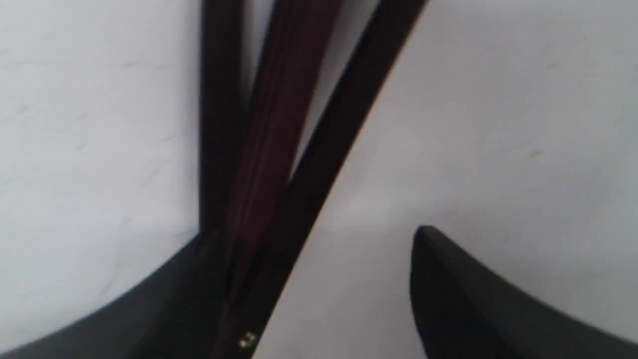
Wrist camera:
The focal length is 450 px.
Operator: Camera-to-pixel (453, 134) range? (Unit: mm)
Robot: about 145 mm
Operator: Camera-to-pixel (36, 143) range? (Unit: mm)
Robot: about 117 mm
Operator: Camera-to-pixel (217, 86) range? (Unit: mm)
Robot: about 117 mm
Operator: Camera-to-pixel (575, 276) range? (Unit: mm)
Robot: about 191 mm
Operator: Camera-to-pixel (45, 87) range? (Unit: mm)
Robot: about 112 mm
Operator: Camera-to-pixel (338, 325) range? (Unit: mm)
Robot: about 170 mm
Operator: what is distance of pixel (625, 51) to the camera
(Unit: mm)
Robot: about 146 mm
